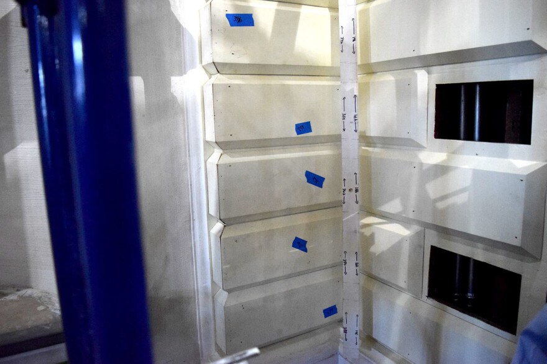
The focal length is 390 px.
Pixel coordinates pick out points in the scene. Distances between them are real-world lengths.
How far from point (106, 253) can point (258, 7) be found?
1.39 metres

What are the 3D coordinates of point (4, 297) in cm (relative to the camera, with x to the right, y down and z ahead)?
(-105, 45, 152)

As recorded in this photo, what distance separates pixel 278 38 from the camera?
1.73 metres

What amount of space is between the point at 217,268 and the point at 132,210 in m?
1.22

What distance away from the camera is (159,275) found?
1.72 m

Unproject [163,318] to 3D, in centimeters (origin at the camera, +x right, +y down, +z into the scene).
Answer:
(-49, 61, 175)

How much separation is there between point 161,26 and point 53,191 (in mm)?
1192

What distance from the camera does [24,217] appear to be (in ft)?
5.03

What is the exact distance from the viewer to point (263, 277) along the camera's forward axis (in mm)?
1843

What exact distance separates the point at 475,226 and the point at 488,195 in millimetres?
129

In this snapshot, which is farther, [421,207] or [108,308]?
[421,207]

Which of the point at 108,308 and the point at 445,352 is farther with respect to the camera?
the point at 445,352

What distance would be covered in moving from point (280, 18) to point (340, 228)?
3.47ft

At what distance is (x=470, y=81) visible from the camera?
1.40m

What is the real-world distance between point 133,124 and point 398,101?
1334 millimetres

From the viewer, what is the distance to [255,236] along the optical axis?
70.6 inches

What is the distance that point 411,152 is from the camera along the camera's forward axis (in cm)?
167

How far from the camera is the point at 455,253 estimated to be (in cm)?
157

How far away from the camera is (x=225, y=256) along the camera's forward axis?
68.4 inches

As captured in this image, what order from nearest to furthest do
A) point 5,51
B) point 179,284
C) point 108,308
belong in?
point 108,308
point 5,51
point 179,284

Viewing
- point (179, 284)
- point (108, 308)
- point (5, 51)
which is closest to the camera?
point (108, 308)

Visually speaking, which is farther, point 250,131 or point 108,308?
point 250,131

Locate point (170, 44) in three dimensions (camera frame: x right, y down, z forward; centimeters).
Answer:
(-43, -57, 162)
